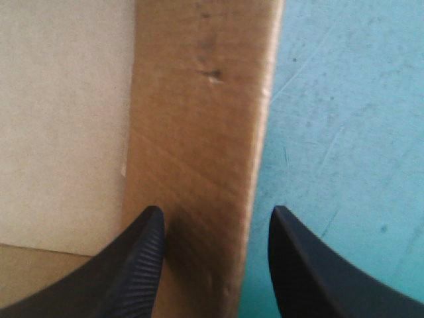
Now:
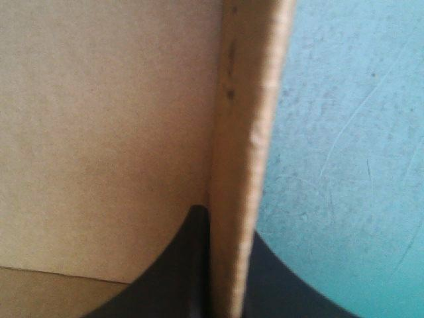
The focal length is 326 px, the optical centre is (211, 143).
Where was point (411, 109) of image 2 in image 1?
[332, 97]
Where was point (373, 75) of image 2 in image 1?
[294, 60]
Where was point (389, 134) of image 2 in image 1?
[308, 121]
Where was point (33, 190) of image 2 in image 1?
out of view
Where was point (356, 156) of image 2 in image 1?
[274, 142]
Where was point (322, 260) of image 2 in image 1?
hidden
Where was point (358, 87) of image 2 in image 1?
[278, 72]
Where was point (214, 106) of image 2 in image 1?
[131, 83]
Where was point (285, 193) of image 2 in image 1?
hidden
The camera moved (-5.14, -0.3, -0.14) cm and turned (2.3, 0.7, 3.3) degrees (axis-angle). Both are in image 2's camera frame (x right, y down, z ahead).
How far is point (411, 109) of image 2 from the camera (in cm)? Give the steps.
In image 1: (332, 97)
Lens distortion: small
With the camera's turn undone = (332, 97) rotated by (-2.3, -0.7, -3.3) degrees = (324, 104)
Shift in x = 324 - 411 = -87 px
Pixels from centre = 324 - 211 = 113 px
Depth = (focal length * move right - pixels from centre * move ahead) / shift = (326 * (-5.14) - 113 * (-0.14)) / (-87) = (-1675.64 - (-15.82)) / (-87) = -1659.82 / (-87) = 19.1 cm
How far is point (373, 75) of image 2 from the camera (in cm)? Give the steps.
In image 1: (294, 60)
Lens distortion: small
With the camera's turn undone = (294, 60) rotated by (-2.3, -0.7, -3.3) degrees = (285, 70)
Shift in x = 285 - 373 = -88 px
Pixels from centre = 285 - 211 = 74 px
Depth = (focal length * move right - pixels from centre * move ahead) / shift = (326 * (-5.14) - 74 * (-0.14)) / (-88) = (-1675.64 - (-10.36)) / (-88) = -1665.28 / (-88) = 18.9 cm
